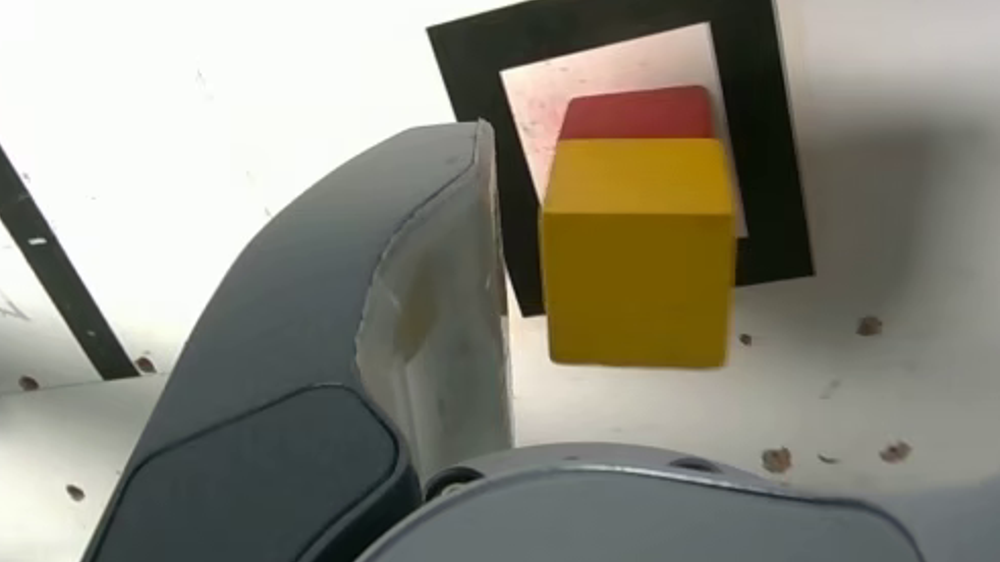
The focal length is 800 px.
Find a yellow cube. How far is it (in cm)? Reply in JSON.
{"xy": [638, 218], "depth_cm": 16.6}
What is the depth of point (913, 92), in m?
0.22
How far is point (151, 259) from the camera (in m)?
0.30
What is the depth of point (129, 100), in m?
0.27
